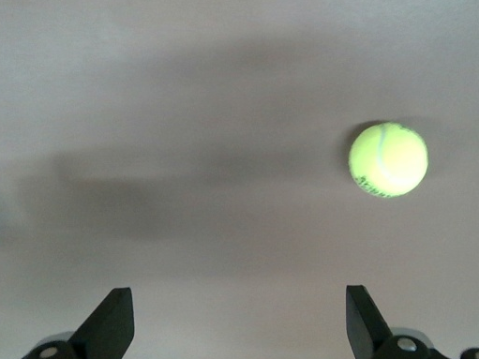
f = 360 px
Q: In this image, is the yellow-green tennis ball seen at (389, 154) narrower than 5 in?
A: yes
